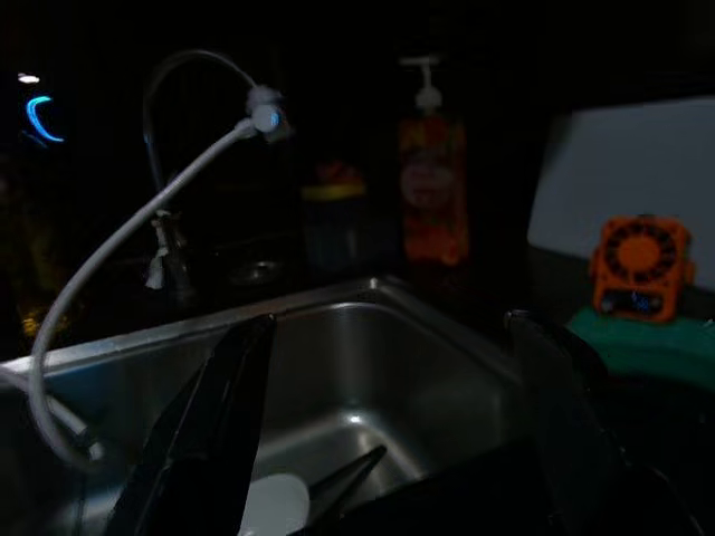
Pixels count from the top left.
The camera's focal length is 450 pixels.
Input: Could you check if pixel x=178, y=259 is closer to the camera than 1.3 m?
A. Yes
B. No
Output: A
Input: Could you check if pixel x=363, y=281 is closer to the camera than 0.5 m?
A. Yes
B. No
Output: B
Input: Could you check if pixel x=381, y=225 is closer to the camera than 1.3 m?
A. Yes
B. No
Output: A
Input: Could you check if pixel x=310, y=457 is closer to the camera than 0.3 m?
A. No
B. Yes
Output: A
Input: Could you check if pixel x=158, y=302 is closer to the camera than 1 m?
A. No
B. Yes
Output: B
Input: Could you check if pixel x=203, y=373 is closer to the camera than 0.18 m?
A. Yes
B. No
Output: A
